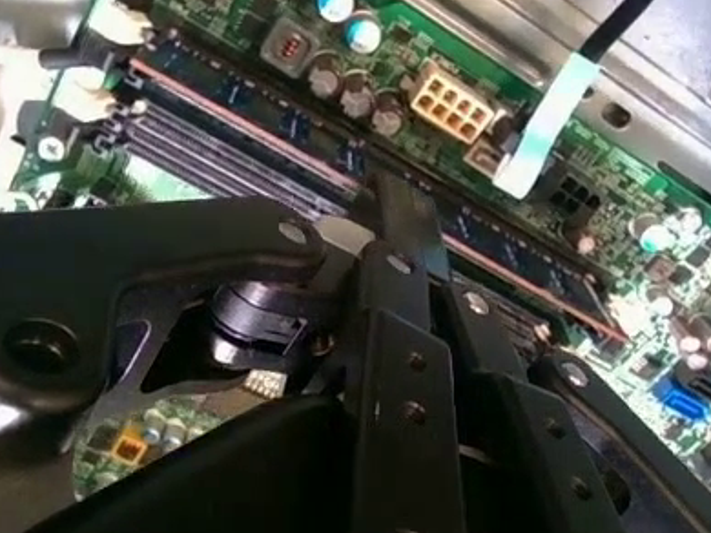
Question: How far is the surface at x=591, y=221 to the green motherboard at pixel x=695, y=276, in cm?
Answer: 4.0

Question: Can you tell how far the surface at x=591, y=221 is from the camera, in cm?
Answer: 20.1

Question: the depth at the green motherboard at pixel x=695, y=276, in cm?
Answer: 21.3

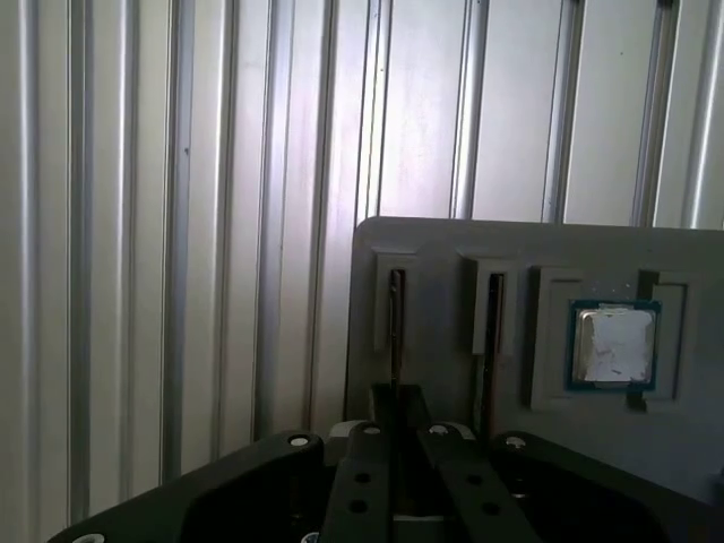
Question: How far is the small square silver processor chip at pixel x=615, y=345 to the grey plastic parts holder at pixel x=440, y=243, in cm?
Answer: 7.8

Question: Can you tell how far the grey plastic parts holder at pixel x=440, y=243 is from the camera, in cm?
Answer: 17.8

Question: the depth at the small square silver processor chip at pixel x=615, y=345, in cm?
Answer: 17.2

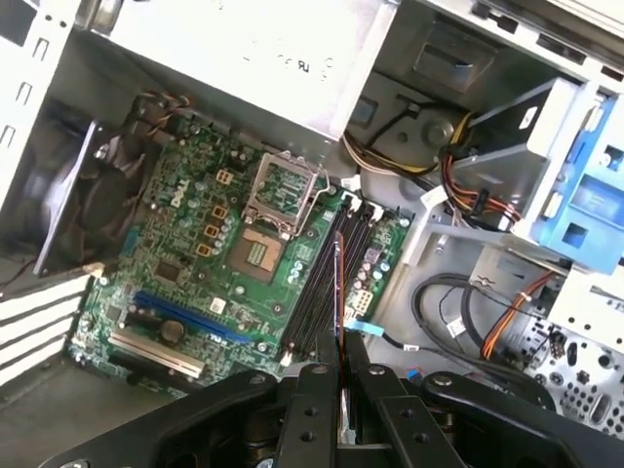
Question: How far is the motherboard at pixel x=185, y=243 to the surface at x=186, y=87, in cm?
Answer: 15.5

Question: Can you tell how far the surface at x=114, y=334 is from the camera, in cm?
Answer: 34.0

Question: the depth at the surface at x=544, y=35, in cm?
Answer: 19.1

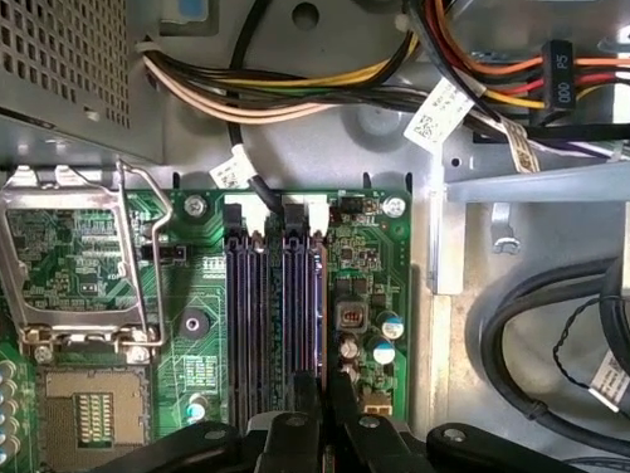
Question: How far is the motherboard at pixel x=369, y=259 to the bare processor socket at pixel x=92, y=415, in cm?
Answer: 12.0

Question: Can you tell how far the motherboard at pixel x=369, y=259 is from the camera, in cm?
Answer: 18.5

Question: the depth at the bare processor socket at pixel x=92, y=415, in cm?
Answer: 18.1

